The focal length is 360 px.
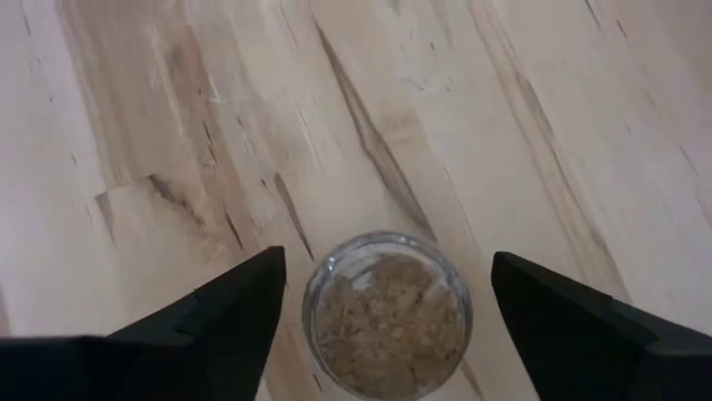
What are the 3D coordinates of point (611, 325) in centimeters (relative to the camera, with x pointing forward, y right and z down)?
(6.4, 4.5, 2.2)

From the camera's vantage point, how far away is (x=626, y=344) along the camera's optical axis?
60 mm

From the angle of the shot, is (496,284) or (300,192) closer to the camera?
(496,284)

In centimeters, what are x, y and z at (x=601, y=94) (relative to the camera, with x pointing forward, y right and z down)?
(13.9, 9.5, -4.3)

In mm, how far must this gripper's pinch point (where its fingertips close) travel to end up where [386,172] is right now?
43

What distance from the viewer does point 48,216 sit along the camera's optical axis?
144mm

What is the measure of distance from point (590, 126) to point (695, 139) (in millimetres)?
39

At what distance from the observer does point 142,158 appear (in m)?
0.145

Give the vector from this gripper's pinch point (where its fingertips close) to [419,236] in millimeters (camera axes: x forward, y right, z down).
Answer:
(26, 13, -6)

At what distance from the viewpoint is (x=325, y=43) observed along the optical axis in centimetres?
14.7

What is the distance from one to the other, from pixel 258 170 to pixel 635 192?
5.64 inches

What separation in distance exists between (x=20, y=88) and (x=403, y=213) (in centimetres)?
17.0

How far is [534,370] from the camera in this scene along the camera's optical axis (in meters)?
0.086

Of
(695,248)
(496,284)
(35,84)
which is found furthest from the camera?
(35,84)

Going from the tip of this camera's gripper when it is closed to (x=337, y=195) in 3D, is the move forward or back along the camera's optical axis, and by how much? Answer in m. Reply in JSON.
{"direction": "forward", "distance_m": 0.030}

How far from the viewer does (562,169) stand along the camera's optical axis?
136mm

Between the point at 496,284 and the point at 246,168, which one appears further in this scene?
the point at 246,168

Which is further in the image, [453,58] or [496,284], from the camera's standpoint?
[453,58]

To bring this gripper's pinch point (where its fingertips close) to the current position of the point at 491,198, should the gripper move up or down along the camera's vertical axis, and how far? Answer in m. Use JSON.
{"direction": "up", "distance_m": 0.020}

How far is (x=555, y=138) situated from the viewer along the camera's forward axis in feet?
0.451

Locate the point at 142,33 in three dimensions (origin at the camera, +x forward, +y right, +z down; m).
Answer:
(0.152, -0.092, -0.072)

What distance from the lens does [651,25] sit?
141 millimetres

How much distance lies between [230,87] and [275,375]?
114mm

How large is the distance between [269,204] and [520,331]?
95mm

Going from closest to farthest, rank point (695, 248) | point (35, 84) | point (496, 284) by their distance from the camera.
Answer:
1. point (496, 284)
2. point (695, 248)
3. point (35, 84)

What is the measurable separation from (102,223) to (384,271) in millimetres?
126

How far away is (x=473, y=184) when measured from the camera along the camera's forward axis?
13.7cm
